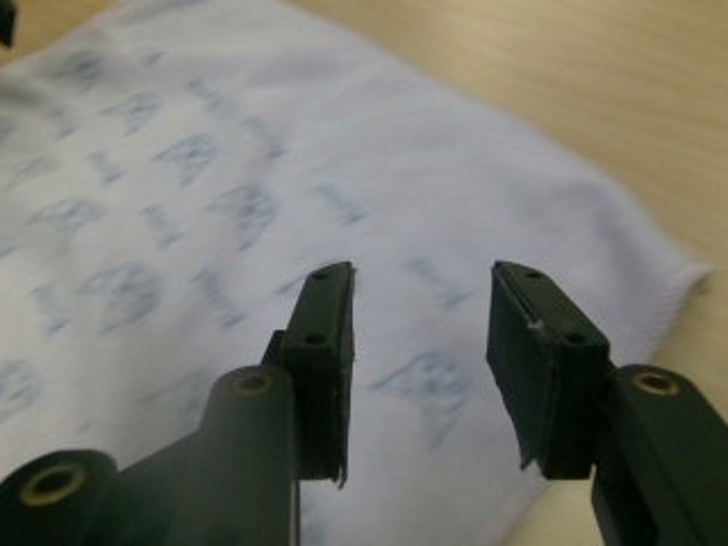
From the camera's viewpoint, the closer of the spot at (433,510) and the spot at (319,374) is the spot at (319,374).
The scene depth at the spot at (219,39) is 0.277 m.
The spot at (362,205) appears at a camera distance of 0.199 m.
Weighing the spot at (369,144) against the spot at (371,294) for camera distance, the nearer is the spot at (371,294).
The depth of the spot at (506,64) is 0.231 m.
